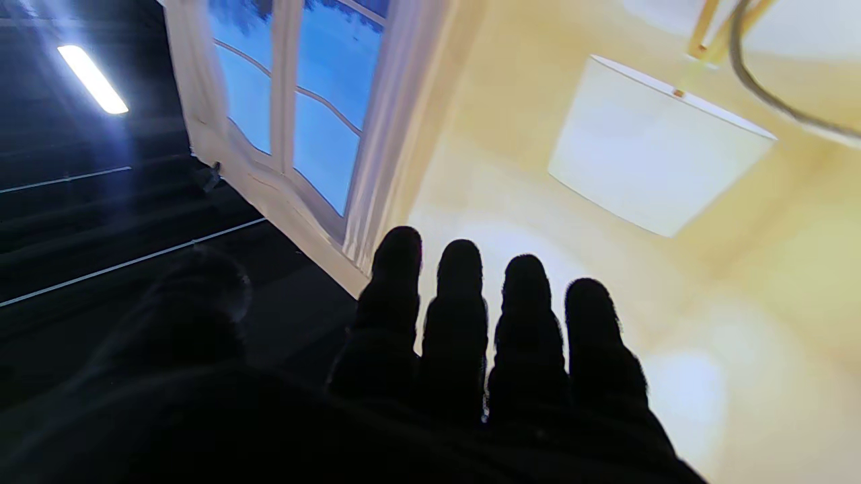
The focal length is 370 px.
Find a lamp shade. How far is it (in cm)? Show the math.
Location: (646, 149)
Opposite edges: (567, 114), (727, 189)
Apparent size = √((727 − 567)² + (189 − 114)²) = 177 px
Real size ≈ 22.2 cm
Depth = focal length × real size ÷ apparent size = 370 × 22.2 ÷ 177 = 46.4 cm
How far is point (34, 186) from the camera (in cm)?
247.7
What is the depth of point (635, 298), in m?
0.559
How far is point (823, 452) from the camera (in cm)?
47.9
